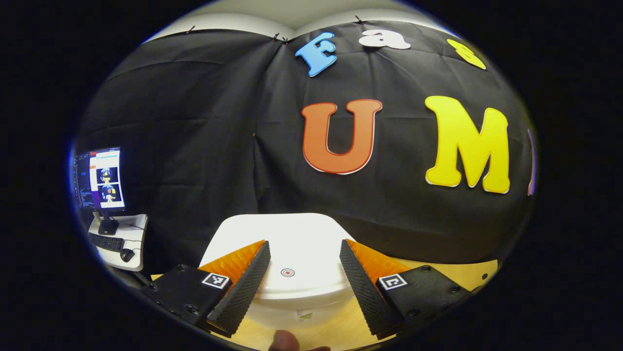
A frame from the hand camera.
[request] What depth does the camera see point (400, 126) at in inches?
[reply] 14.7 inches
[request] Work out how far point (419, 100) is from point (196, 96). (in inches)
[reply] 35.1 inches
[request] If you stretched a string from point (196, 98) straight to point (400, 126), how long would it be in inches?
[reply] 33.2 inches
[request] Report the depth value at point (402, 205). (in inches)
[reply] 15.4 inches
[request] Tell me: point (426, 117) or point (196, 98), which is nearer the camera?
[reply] point (426, 117)
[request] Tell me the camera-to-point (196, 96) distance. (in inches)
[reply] 18.9 inches
